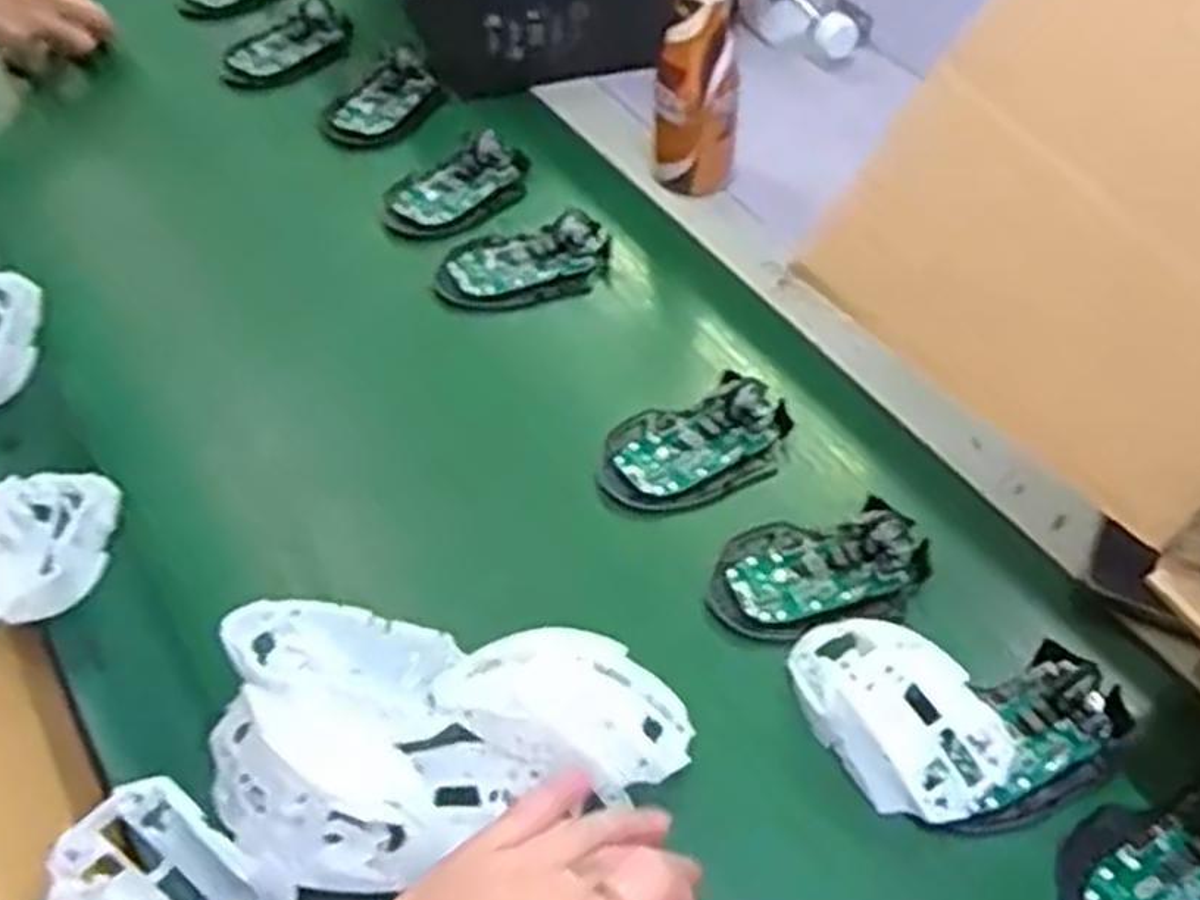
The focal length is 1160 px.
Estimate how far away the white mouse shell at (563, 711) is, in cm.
50.9
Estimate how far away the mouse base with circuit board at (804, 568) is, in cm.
60.2
